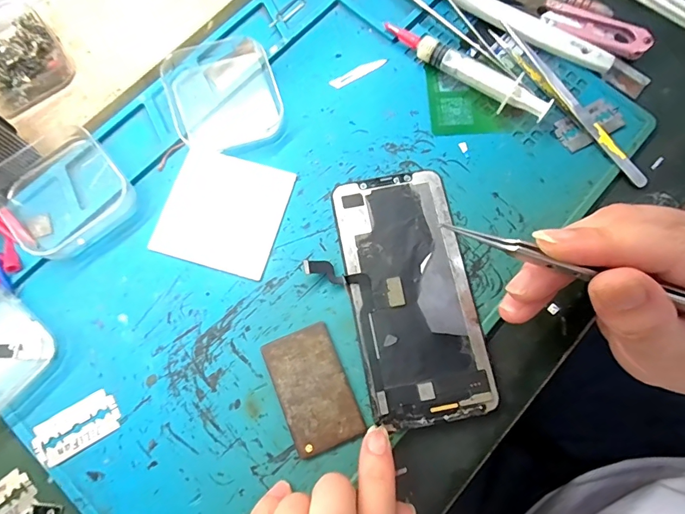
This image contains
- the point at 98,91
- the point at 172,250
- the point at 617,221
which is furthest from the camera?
the point at 98,91

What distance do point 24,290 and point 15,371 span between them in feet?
0.143

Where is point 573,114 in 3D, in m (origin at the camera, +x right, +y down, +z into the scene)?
(0.141, -0.087, 0.251)

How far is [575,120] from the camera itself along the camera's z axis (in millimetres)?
252

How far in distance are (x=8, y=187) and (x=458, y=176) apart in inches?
10.26

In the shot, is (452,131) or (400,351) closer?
(400,351)

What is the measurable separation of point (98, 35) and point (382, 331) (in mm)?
269

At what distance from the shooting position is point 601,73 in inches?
10.30

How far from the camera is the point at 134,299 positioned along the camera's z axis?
230mm

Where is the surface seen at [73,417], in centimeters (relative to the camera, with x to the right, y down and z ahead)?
(-14.0, 8.3, 21.3)

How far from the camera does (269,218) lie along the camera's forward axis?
0.793 ft

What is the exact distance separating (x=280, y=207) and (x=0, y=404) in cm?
17.9

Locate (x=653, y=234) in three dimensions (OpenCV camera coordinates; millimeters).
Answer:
(113, -8, 150)

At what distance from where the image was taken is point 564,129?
0.255 m

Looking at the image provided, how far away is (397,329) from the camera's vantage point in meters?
0.223

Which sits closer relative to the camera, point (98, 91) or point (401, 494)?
point (401, 494)

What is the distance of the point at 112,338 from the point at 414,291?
0.167m

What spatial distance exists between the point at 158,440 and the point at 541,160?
0.878 ft

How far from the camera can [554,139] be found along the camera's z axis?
0.253m

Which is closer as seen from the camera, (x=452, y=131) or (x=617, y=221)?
(x=617, y=221)

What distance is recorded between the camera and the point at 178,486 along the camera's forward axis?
20.7 centimetres

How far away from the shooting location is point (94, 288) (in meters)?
0.229

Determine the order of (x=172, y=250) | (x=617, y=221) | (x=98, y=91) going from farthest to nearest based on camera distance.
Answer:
(x=98, y=91), (x=172, y=250), (x=617, y=221)
